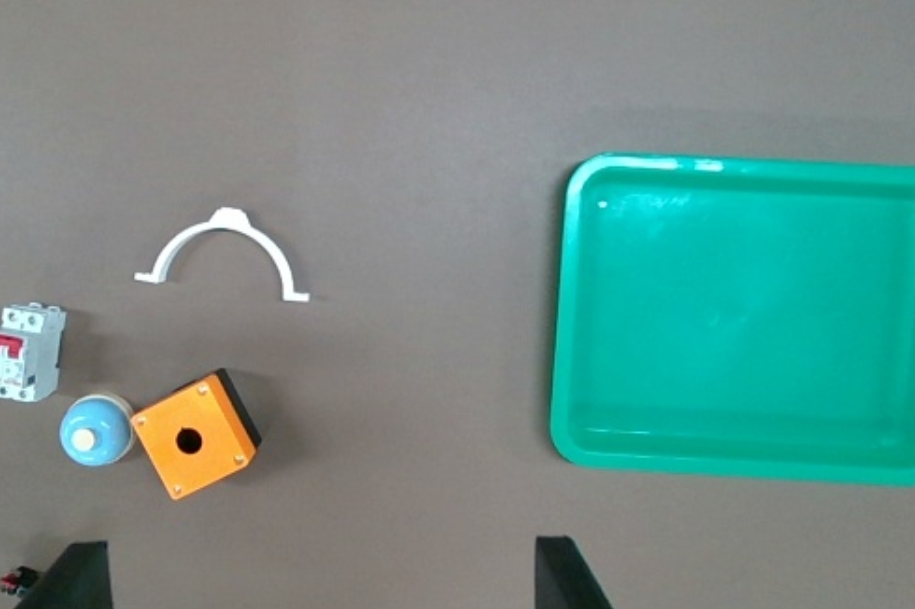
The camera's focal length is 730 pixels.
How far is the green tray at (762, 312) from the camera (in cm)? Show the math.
Physical size ≈ 26.1 cm
Edges: (752, 475), (768, 161)
Apparent size = √((768 - 752)² + (475 - 161)²) = 314 px
Depth = focal length × physical size / apparent size = 730 × 26.1 / 314 = 60.7 cm
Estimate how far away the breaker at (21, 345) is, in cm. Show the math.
Physical size ≈ 7.9 cm
Edges: (15, 398), (27, 305)
Apparent size = √((27 - 15)² + (398 - 305)²) = 94 px
Depth = focal length × physical size / apparent size = 730 × 7.9 / 94 = 61.4 cm
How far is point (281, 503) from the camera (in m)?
0.652
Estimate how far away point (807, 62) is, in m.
0.601
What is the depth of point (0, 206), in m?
0.642
